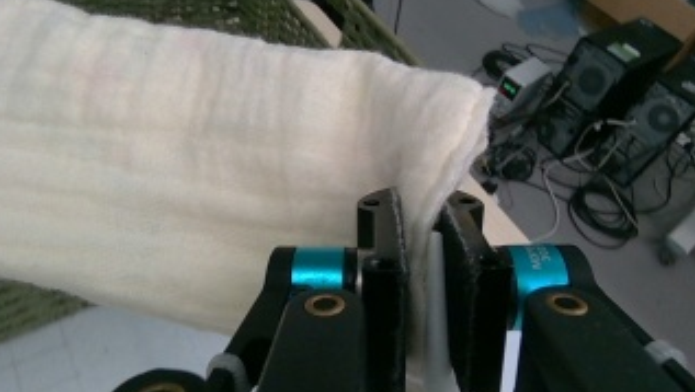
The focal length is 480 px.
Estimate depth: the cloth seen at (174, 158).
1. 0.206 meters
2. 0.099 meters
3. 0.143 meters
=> 3
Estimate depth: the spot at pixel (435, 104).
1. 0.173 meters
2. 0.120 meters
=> 2
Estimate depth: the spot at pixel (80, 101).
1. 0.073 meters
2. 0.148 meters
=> 2
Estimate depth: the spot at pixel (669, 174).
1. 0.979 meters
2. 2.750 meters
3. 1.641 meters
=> 3
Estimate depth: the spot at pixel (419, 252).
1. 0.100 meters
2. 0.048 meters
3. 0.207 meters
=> 1
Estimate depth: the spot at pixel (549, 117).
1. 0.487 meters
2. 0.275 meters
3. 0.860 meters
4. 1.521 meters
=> 4
